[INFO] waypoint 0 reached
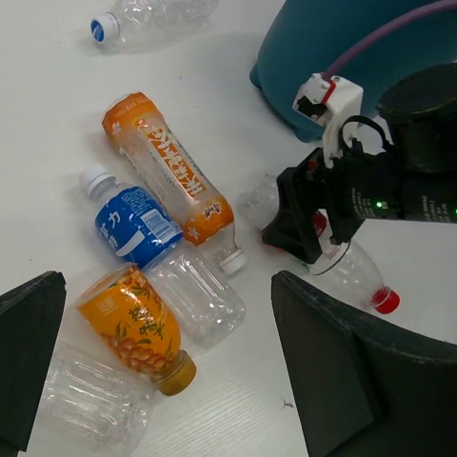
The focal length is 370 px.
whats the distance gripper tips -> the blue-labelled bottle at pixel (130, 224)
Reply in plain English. Looks like 19.9 centimeters.
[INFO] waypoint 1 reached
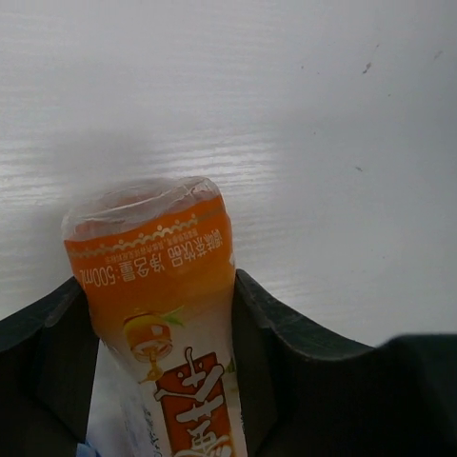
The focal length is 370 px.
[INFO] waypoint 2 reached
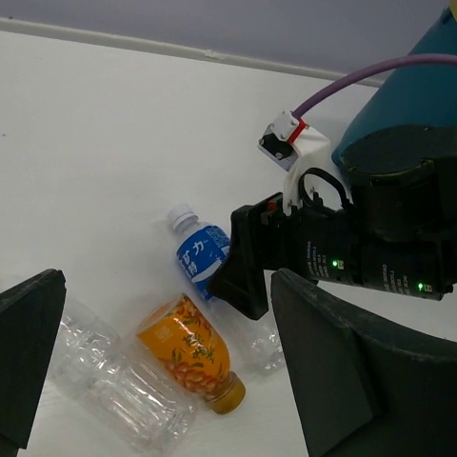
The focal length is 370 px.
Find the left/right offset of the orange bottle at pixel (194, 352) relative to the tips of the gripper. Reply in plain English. 1.7 centimeters to the right to line up with the orange bottle at pixel (194, 352).
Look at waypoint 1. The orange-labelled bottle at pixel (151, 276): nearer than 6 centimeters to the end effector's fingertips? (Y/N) Y
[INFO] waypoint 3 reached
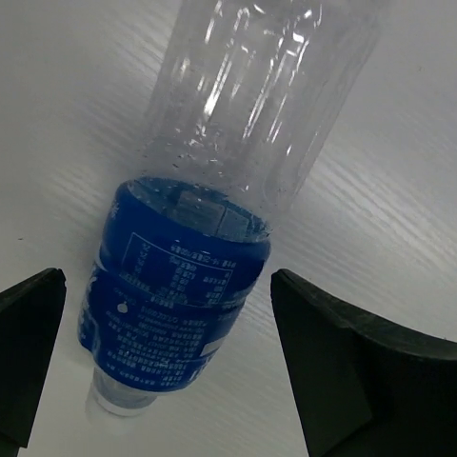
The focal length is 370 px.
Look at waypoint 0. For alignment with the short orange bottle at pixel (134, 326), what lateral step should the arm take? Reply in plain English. It's 3.3 centimeters to the left.
